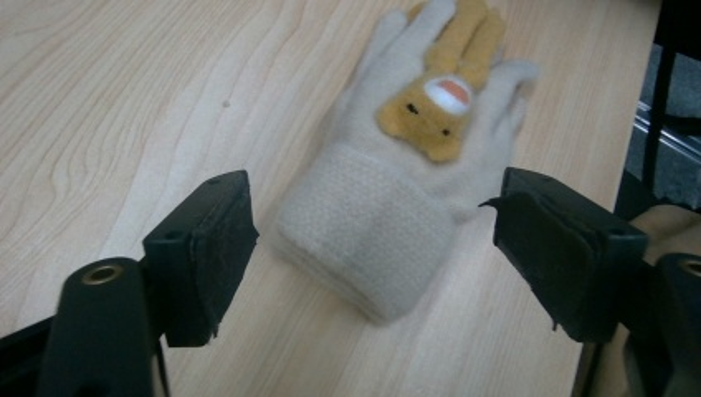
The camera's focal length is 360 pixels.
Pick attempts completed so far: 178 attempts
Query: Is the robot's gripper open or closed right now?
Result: Open
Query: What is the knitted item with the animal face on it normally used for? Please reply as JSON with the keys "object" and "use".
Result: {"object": "glove", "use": "keeping a hand warm"}
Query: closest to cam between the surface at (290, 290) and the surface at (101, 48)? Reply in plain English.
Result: The surface at (290, 290) is in front.
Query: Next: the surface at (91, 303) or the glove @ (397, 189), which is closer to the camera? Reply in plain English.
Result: The surface at (91, 303), by the look of it.
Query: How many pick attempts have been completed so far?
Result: 178 attempts
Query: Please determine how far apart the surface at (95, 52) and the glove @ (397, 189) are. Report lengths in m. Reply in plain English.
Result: About 0.190 m.
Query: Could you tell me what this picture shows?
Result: A pale knitted glove with a yellowish-brown animal design lies on a light wooden surface between the black jaws of a gripper.
